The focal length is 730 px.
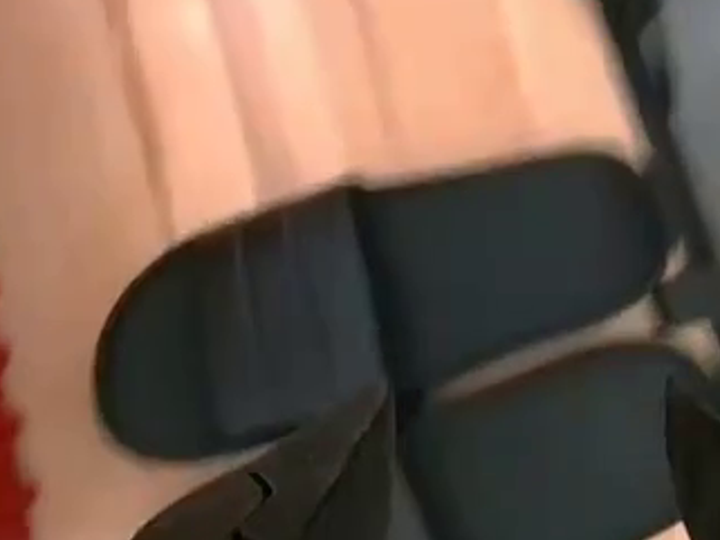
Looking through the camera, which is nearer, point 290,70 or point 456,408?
point 456,408

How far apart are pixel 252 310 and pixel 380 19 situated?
163mm

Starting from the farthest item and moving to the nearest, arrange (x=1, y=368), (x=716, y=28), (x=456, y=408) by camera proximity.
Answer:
(x=716, y=28)
(x=1, y=368)
(x=456, y=408)

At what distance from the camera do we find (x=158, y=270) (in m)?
0.325

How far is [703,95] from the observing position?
1041mm

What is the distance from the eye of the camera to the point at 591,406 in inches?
10.88

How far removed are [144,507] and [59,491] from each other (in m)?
0.040

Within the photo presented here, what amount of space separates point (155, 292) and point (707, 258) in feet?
0.803

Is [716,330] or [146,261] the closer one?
[716,330]

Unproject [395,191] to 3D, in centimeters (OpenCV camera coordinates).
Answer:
(1.7, -3.4, 32.0)

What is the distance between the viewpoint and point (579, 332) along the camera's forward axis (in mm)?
312

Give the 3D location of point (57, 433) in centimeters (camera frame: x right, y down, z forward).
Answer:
(-13.7, 7.5, 35.5)

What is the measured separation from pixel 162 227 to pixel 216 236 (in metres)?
0.058

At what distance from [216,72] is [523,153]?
0.157m

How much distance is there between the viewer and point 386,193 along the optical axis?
319 millimetres

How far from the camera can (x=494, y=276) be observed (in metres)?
0.307

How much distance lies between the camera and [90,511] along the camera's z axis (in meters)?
0.349

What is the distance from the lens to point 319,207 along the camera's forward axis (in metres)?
0.306

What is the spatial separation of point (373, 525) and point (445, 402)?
0.211m

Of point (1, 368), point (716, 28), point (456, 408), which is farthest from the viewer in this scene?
point (716, 28)

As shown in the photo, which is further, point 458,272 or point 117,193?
point 117,193

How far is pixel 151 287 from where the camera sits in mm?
324

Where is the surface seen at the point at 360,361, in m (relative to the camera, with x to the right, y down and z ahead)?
(0.001, 0.036, 0.291)
